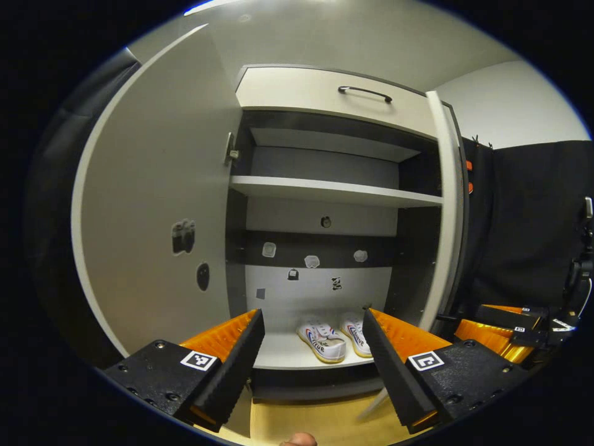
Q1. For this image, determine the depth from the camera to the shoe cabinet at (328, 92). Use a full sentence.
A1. The scene depth at the shoe cabinet at (328, 92) is 0.312 metres.

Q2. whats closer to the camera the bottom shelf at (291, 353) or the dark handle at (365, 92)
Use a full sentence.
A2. From the camera's viewpoint, the closer of the bottom shelf at (291, 353) and the dark handle at (365, 92) is the dark handle.

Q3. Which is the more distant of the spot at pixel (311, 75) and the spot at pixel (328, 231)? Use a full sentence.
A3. Comparing the spot at pixel (328, 231) and the spot at pixel (311, 75), the more distant object is the spot at pixel (328, 231).

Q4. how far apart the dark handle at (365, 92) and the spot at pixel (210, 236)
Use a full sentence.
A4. The dark handle at (365, 92) and the spot at pixel (210, 236) are 0.422 metres apart.

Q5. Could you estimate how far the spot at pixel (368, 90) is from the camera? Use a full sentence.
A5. The z-distance from the camera to the spot at pixel (368, 90) is 0.312 metres.

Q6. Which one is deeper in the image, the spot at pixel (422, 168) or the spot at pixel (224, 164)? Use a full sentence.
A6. Checking the spot at pixel (224, 164) against the spot at pixel (422, 168), the farther from the camera turns out to be the spot at pixel (422, 168).

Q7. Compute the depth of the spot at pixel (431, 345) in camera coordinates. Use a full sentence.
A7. The camera is separated from the spot at pixel (431, 345) by 0.069 metres.

